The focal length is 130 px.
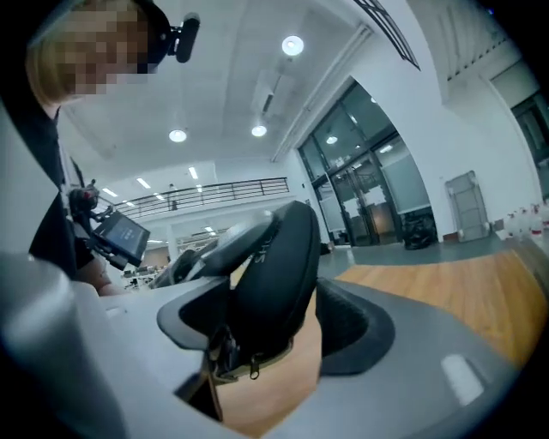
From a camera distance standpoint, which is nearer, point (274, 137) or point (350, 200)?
point (350, 200)

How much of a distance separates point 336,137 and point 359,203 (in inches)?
82.17

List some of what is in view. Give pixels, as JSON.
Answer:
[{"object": "case", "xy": [276, 266]}]

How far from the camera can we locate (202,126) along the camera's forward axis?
342.5 centimetres

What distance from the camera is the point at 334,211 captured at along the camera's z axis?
4040 millimetres

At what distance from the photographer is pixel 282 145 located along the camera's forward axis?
4.631 m

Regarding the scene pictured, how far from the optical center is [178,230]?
159.84 inches

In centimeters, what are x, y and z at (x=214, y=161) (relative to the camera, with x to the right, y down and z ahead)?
(-230.6, -215.8, 475.6)

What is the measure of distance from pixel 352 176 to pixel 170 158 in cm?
606.6

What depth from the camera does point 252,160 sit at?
5176mm

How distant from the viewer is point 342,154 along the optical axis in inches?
132.29

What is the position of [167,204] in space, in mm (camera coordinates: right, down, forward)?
(-3686, -391, 3903)

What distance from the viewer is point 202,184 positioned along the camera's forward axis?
4.582 metres

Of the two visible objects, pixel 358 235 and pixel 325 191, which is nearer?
pixel 358 235

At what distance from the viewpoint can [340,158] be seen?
3.408 metres

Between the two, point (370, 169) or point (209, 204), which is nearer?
point (370, 169)

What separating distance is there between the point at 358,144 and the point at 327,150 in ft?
3.843

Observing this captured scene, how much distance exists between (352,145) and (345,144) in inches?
9.32
